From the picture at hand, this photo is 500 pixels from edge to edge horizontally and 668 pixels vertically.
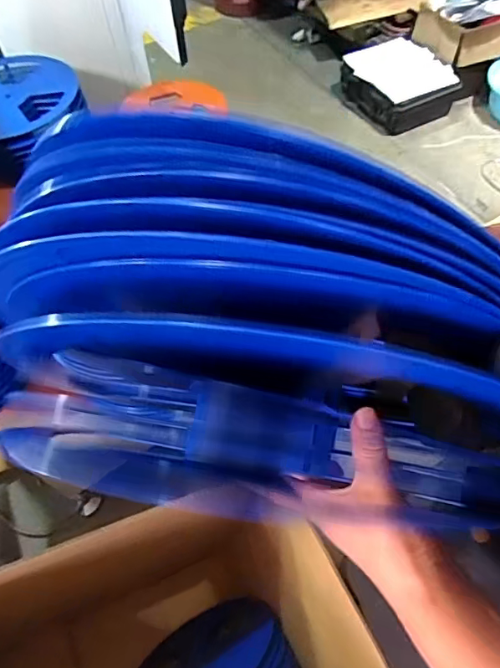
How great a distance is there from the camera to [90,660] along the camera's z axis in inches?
41.62

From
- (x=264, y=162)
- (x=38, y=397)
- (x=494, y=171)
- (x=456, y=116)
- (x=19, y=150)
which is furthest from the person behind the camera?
(x=456, y=116)

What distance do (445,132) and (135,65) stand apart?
1254 mm

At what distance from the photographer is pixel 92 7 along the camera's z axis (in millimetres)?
1358

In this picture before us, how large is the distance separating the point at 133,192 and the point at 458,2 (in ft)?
6.305

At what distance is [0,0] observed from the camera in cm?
132.4

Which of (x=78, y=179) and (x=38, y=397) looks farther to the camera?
(x=38, y=397)

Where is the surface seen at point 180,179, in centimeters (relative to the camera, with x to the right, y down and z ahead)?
(-9.7, -21.2, 70.1)

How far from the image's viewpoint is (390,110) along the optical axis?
1993 mm

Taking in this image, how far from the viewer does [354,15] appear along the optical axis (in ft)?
7.373

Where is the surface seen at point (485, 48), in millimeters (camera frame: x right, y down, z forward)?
(896, -1077, 1961)

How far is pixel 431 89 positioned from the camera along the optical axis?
194.0cm

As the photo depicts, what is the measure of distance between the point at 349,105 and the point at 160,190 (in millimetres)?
1681

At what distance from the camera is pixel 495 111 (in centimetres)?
207.5

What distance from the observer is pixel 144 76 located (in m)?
1.482

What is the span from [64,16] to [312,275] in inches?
45.28

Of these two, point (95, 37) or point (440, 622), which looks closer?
point (440, 622)

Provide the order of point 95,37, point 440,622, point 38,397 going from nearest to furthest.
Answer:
point 440,622, point 38,397, point 95,37

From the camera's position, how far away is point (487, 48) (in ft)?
6.455

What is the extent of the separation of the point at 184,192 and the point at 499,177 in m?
1.561

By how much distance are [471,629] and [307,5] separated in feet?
8.742

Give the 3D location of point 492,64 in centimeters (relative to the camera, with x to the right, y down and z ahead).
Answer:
(94.3, -104.3, 200.3)

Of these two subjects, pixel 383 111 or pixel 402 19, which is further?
pixel 402 19
